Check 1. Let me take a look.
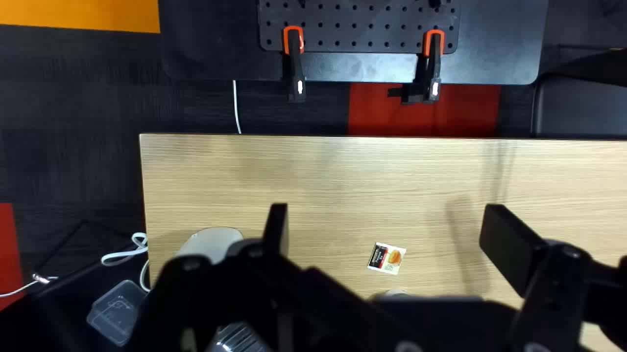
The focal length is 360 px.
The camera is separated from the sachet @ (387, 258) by 715 mm.
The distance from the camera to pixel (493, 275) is 758 mm.
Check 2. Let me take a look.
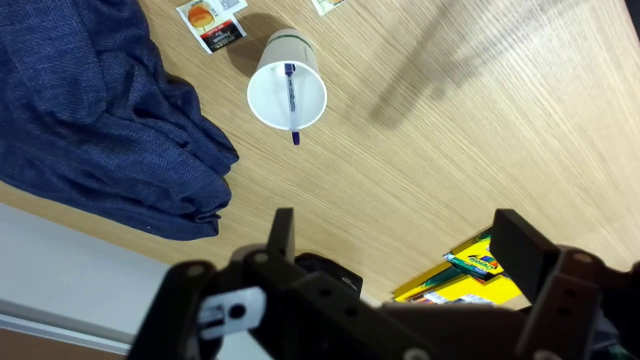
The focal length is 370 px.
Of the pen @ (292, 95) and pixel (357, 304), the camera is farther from the pen @ (292, 95).
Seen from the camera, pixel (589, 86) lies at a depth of 532 mm.
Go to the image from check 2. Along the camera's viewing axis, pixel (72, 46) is 399 mm out.
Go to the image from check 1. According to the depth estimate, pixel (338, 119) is 1461 mm from the camera.
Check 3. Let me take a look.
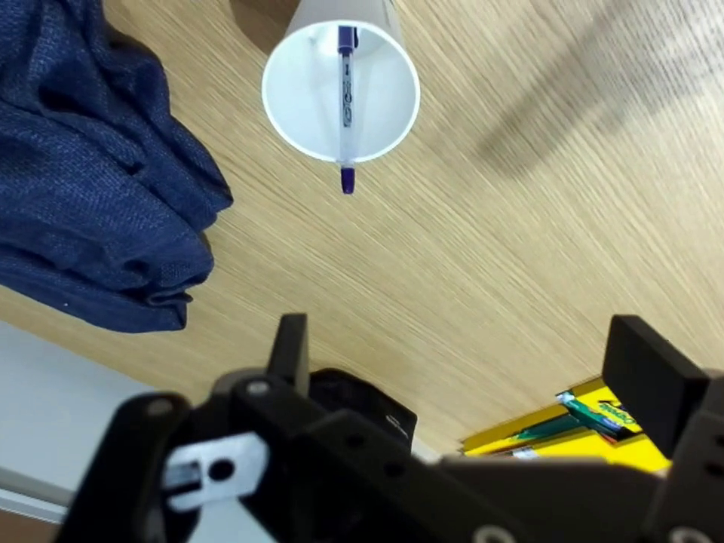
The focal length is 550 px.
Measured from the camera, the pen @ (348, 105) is 335 mm away.
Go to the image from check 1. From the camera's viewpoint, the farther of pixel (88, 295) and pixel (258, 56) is pixel (88, 295).
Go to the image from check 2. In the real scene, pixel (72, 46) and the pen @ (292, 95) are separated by 243 mm, point to point.
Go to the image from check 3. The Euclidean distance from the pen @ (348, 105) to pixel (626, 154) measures 257 mm.
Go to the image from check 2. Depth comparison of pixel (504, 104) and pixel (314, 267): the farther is pixel (314, 267).
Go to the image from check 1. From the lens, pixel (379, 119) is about 1480 mm away.
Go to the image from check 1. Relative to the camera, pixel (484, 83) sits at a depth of 667 mm.
